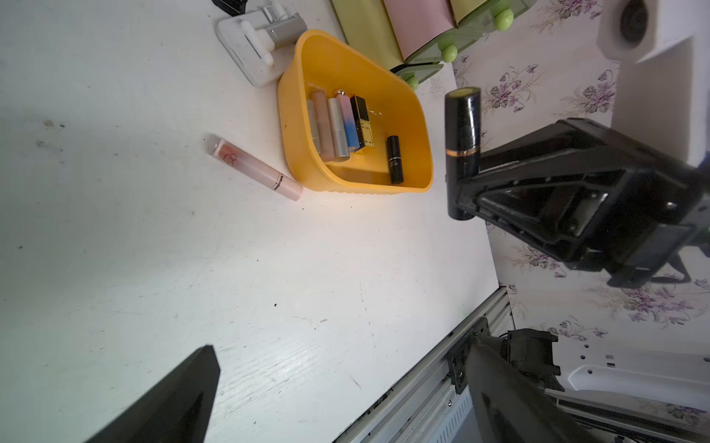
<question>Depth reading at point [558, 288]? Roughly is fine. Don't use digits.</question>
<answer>sixty-seven centimetres</answer>
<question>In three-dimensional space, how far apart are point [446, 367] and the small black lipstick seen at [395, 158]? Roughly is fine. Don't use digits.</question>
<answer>thirty-six centimetres</answer>
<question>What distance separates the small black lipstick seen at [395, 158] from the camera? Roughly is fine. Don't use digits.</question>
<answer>forty-one centimetres</answer>
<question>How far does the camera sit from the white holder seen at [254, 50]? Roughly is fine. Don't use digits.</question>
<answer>twenty-six centimetres</answer>
